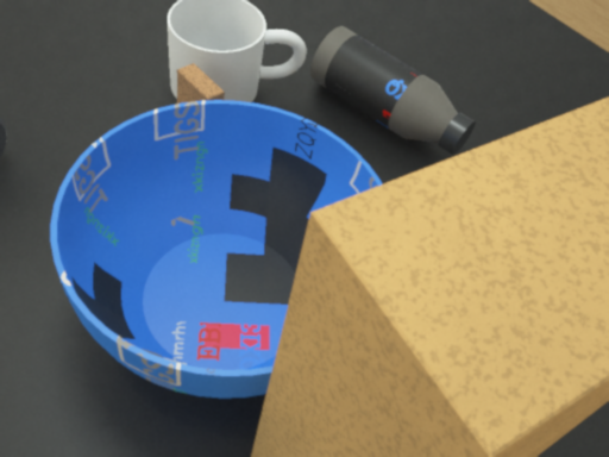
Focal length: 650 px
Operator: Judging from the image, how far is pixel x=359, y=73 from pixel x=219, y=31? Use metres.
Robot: 0.122 m
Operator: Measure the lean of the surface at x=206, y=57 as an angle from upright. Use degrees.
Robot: 0 degrees
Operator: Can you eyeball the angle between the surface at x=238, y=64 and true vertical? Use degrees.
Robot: 1 degree
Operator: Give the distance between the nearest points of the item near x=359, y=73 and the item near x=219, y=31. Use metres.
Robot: 0.006 m
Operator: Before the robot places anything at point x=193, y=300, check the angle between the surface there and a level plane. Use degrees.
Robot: 0 degrees
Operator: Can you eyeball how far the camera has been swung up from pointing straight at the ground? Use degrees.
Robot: 38 degrees
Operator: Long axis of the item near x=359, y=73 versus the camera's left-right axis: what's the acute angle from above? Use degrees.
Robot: 39 degrees
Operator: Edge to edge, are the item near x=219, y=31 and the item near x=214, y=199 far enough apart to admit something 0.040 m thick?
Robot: Yep
